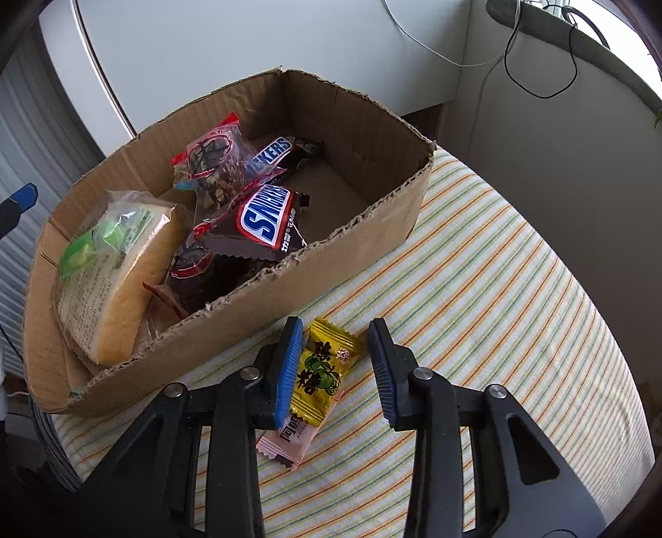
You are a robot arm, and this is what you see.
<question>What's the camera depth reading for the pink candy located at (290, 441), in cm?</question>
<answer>It's roughly 9.6 cm from the lens.</answer>
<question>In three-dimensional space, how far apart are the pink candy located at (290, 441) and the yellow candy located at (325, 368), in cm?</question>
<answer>It's about 4.1 cm.</answer>
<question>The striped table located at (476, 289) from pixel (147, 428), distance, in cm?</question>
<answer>16.0 cm or so.</answer>
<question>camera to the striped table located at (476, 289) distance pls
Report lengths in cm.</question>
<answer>12.9 cm.</answer>
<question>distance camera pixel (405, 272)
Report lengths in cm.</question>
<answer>Approximately 13.8 cm.</answer>
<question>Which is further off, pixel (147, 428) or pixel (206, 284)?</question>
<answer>That would be pixel (206, 284).</answer>
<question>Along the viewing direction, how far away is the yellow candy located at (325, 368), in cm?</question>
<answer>I'd say 10.8 cm.</answer>
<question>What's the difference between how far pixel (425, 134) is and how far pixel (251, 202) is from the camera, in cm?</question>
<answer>That's about 49.3 cm.</answer>
